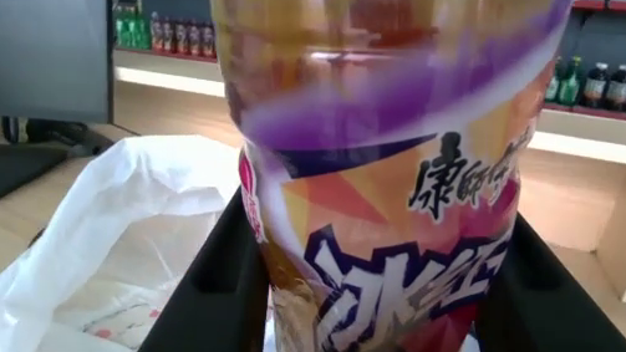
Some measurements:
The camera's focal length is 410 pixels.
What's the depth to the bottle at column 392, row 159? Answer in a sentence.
The bottle at column 392, row 159 sits about 2.5 inches away.
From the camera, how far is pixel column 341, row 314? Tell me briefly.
About 3.1 inches.
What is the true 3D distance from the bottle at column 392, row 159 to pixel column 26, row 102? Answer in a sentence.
It's about 27.4 inches.
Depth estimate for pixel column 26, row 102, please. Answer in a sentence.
Its depth is about 23.9 inches.
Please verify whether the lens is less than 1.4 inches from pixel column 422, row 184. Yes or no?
no
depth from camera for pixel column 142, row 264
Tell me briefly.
18.0 inches, roughly.
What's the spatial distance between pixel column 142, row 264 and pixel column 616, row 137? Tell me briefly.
Looks like 21.0 inches.
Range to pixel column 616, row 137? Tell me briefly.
Roughly 16.4 inches.
